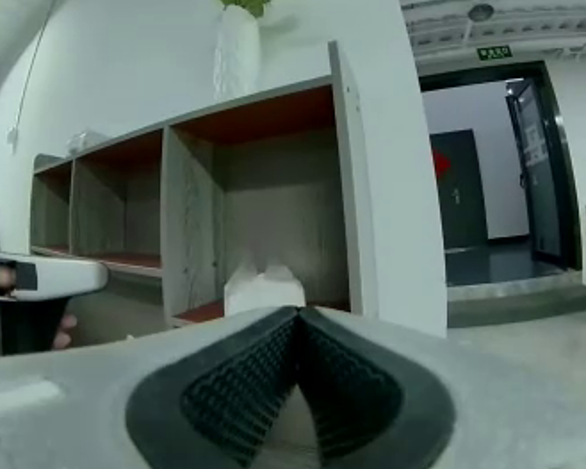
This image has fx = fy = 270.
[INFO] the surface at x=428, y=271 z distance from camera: 33.9 centimeters.
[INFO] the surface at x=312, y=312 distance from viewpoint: 10.9 centimeters.
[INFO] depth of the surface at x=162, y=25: 53.5 centimeters.
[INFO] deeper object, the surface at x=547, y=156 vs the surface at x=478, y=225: The surface at x=478, y=225.
